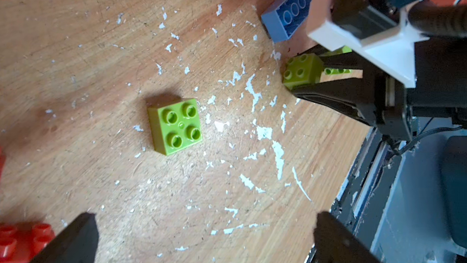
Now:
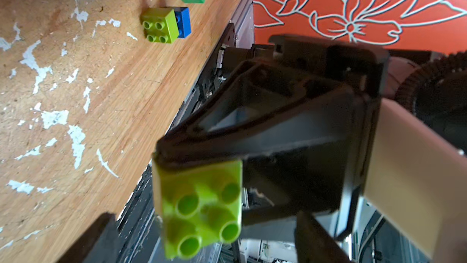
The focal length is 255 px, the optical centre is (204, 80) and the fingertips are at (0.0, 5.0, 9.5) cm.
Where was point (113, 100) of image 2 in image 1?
[301, 125]
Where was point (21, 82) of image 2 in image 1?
[245, 102]
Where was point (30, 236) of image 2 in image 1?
[252, 226]
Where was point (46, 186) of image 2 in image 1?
[260, 187]
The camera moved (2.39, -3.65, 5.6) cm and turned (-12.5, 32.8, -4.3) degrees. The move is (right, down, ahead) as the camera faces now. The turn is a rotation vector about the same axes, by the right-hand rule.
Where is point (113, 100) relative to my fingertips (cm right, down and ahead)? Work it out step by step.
In image 1: (301, 125)
Lens distortion: small
With the camera's turn undone = (301, 125) rotated by (12.5, -32.8, 4.3) degrees = (148, 68)
Parallax in x = 148 − 113 = 35 px
Pixels from centre = 148 − 204 = -56 px
Depth = (focal length × move right − pixels from centre × move ahead) ÷ parallax = (255 × 2.39 − (-56) × 5.6) ÷ 35 = (609.45 − (-313.6)) ÷ 35 = 923.05 ÷ 35 = 26.4 cm
Right of the camera ≈ -9.5 cm
Down from the camera ≈ 1.9 cm
From the fingertips = (right, down, depth) − fingertips = (-9.5, 1.9, 26.4) − (0.0, 5.0, 9.5) = (-9.5, -3.1, 16.9) cm
Between the fingers? no
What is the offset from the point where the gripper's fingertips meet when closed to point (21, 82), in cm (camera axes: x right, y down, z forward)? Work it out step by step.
In image 1: (245, 102)
Lens distortion: small
With the camera's turn undone = (245, 102) rotated by (12.5, -32.8, 4.3) degrees = (92, 41)
Parallax in x = 92 − 21 = 71 px
Pixels from centre = 92 − 204 = -112 px
Depth = (focal length × move right − pixels from centre × move ahead) ÷ parallax = (255 × 2.39 − (-112) × 5.6) ÷ 71 = (609.45 − (-627.2)) ÷ 71 = 1236.65 ÷ 71 = 17.4 cm
Right of the camera = (x − centre x) × depth ÷ focal length = (21 − 204) × 17.4 ÷ 255 = -12.5 cm
Down from the camera = (y − centre y) × depth ÷ focal length = (82 − 80) × 17.4 ÷ 255 = 0.1 cm
From the fingertips = (right, down, depth) − fingertips = (-12.5, 0.1, 17.4) − (0.0, 5.0, 9.5) = (-12.5, -4.9, 7.9) cm
Between the fingers? no
